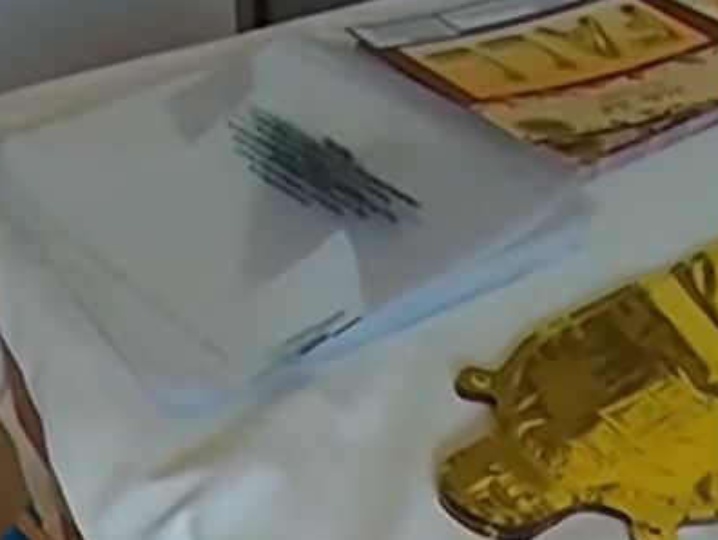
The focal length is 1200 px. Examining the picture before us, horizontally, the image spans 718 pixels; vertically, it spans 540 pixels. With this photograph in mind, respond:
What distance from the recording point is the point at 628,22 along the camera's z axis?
27.92 inches

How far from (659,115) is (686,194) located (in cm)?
5.5

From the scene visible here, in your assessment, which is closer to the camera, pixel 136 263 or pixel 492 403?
pixel 492 403

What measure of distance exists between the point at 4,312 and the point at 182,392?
10.2 centimetres

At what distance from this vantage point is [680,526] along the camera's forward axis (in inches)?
15.76

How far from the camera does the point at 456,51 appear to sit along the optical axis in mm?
668

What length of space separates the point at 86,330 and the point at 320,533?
0.144 meters

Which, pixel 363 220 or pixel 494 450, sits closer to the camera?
pixel 494 450

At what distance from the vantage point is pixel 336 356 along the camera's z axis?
0.462 meters

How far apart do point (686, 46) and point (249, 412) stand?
0.386 m

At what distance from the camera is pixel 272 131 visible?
23.47 inches

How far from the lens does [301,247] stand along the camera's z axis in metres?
0.502

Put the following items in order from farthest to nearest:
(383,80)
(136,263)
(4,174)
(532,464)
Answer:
(383,80) → (4,174) → (136,263) → (532,464)

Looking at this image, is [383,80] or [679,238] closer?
[679,238]

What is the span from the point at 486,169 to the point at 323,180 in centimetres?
7.6

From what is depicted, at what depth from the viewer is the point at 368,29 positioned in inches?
27.21

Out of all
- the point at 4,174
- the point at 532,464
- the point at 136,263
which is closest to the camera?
the point at 532,464

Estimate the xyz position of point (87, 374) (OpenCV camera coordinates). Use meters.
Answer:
(-0.104, 0.040, 0.467)

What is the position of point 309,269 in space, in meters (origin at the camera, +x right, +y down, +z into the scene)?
(-0.020, 0.000, 0.490)

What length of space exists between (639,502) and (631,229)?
6.65 inches

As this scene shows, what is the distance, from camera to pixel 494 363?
0.466 meters

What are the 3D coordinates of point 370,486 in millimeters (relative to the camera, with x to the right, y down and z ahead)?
(4, 75, 411)

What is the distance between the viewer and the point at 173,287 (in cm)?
49.2
